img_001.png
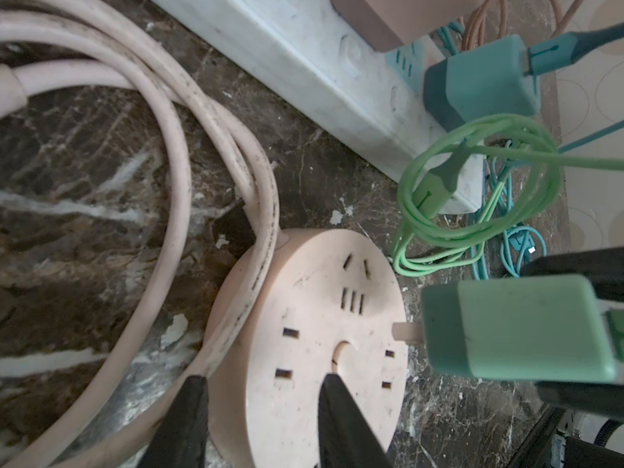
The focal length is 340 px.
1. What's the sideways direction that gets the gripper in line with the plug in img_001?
right
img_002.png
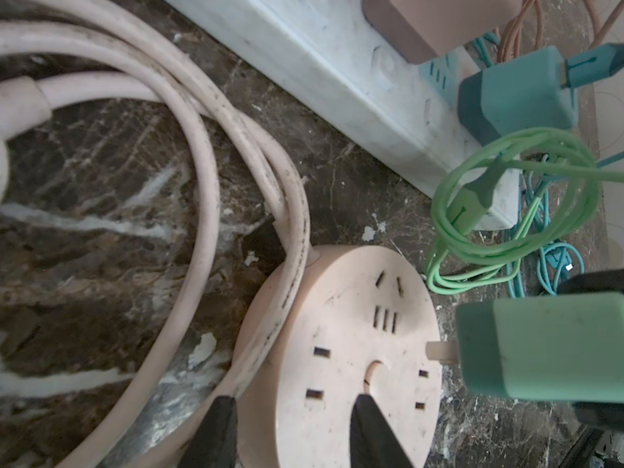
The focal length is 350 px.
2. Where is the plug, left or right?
right
